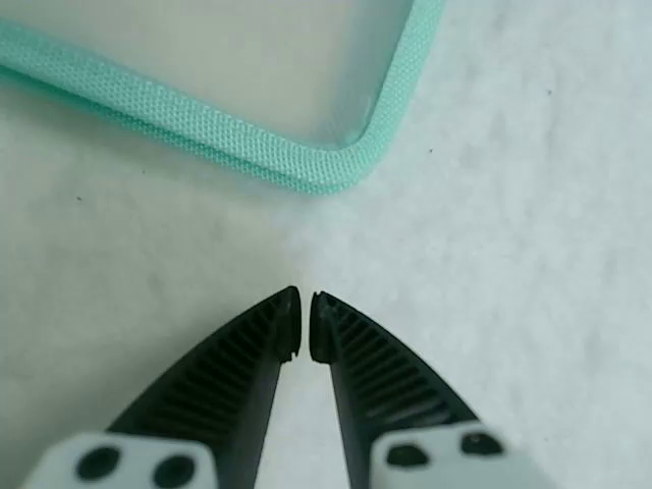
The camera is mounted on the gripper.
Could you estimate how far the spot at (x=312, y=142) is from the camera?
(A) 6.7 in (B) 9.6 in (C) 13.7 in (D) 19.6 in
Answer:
A
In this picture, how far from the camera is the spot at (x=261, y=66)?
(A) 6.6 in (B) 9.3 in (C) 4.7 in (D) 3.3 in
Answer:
A
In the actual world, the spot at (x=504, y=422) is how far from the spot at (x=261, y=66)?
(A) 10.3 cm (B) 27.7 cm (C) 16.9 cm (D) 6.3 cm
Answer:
C
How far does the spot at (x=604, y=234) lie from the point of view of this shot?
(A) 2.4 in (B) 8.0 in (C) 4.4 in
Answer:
B
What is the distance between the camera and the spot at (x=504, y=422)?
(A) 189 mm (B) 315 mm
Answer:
A
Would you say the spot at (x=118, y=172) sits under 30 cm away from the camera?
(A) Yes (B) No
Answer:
A
